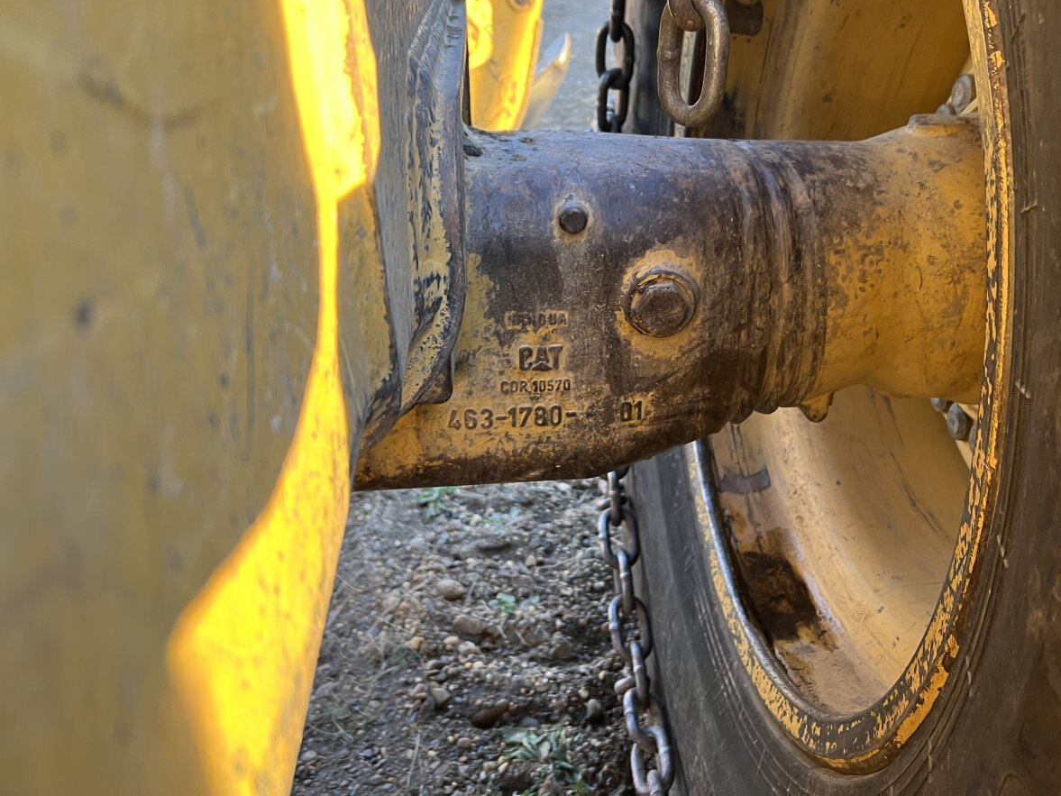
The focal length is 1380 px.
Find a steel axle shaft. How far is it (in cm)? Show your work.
Location: (696, 294)
Edges: (361, 461), (982, 215)
Span in pixels = sqrt((982 - 361)**2 + (461 - 215)**2) = 668 px
Actual span ~ 55.0 cm
Distance = focal length * actual span / span in pixels = 1380 * 55.0 / 668 = 113.6 cm
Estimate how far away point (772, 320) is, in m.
1.141
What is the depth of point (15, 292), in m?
0.715
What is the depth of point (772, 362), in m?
1.152
